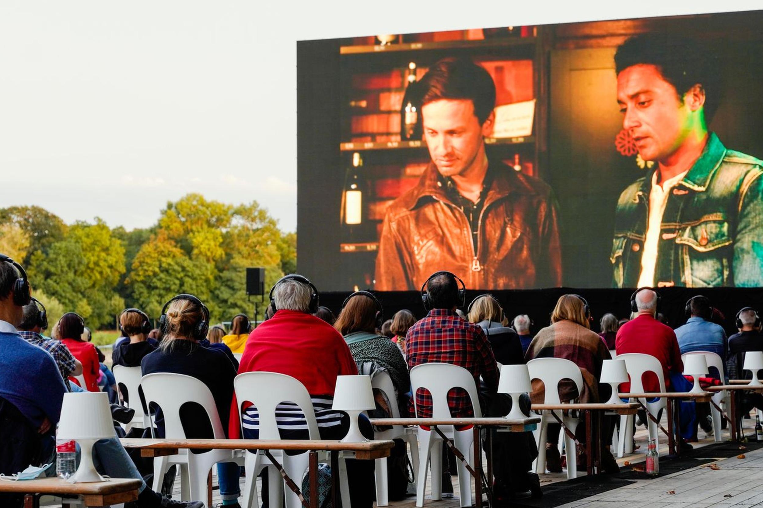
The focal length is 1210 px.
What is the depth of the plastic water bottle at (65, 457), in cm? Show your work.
Edge pixels: (66, 440), (67, 479)
Physical span ~ 12.7 cm
Apparent span = sqrt((67 - 66)**2 + (479 - 440)**2) = 39 px
Distance = focal length * physical span / apparent span = 1210 * 12.7 / 39 = 394.0 cm
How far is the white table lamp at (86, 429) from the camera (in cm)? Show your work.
Edge pixels: (85, 391), (85, 482)
Physical span ~ 28.4 cm
Apparent span = 482 - 391 = 91 px
Distance = focal length * physical span / apparent span = 1210 * 28.4 / 91 = 377.6 cm
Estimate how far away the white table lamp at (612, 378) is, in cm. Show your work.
Edge pixels: (614, 358), (614, 403)
Physical span ~ 30.5 cm
Apparent span = 403 - 358 = 45 px
Distance = focal length * physical span / apparent span = 1210 * 30.5 / 45 = 820.1 cm
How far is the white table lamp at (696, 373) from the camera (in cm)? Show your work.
Edge pixels: (694, 352), (697, 393)
Physical span ~ 33.6 cm
Apparent span = sqrt((697 - 694)**2 + (393 - 352)**2) = 41 px
Distance = focal length * physical span / apparent span = 1210 * 33.6 / 41 = 991.6 cm
